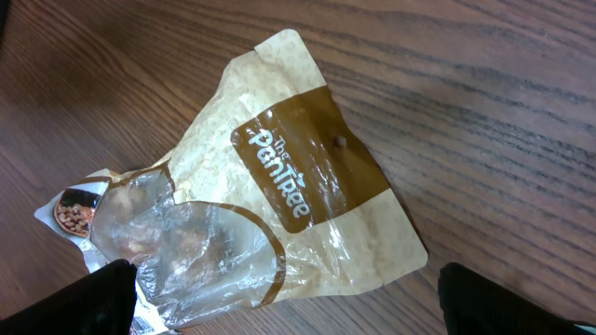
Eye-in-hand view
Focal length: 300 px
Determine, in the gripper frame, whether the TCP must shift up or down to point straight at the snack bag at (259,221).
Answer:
Down.
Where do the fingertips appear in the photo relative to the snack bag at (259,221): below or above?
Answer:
Below.
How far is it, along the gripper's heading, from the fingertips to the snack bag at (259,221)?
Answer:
~0.072 metres.
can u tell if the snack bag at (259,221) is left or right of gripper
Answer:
Left.
